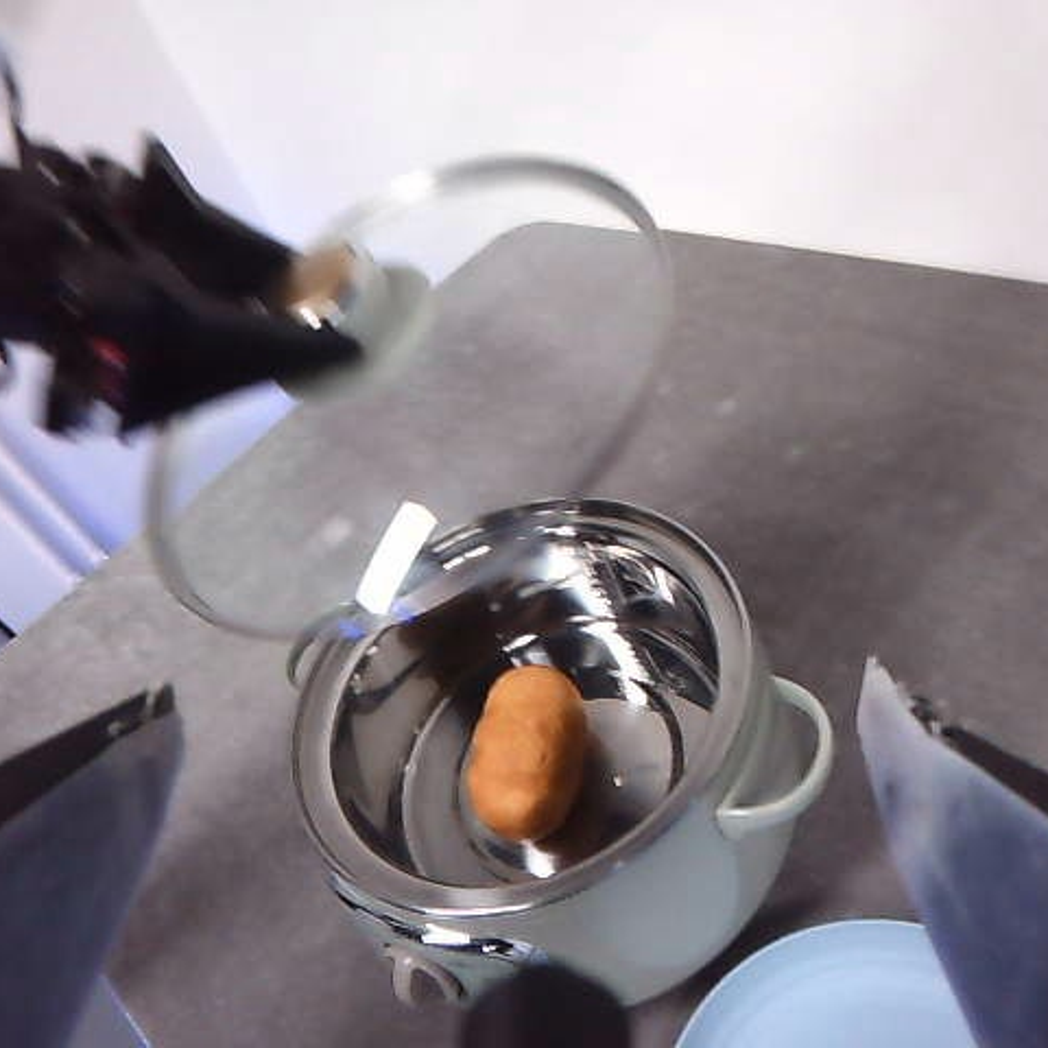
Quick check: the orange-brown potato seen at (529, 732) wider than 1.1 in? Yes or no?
Yes.
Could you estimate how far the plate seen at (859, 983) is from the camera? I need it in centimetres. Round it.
Close to 45 cm.
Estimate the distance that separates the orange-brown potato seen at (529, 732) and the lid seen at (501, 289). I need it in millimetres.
624 mm or so.
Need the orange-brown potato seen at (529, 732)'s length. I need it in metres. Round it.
close to 0.09 m
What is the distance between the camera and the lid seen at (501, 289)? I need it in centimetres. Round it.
The lid seen at (501, 289) sits about 101 cm away.
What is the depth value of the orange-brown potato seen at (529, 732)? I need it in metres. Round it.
I'd estimate 0.49 m.
